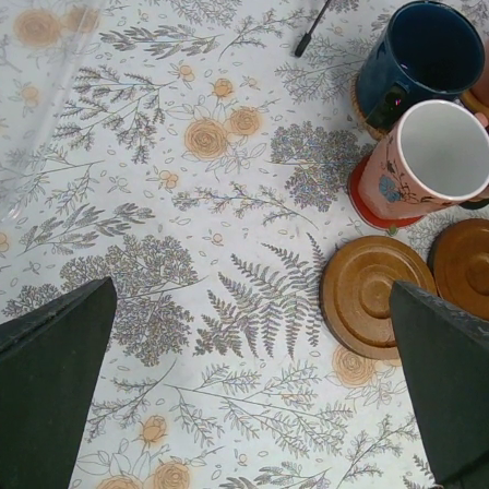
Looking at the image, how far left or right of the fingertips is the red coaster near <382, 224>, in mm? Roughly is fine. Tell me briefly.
Estimate: 118mm to the right.
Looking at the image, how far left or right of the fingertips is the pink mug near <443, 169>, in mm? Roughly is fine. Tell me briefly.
Estimate: 157mm to the right.
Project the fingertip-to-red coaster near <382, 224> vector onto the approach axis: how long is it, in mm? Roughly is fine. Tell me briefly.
206mm in the pointing direction.
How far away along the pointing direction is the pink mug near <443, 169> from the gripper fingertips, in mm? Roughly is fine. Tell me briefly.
Close to 209mm.
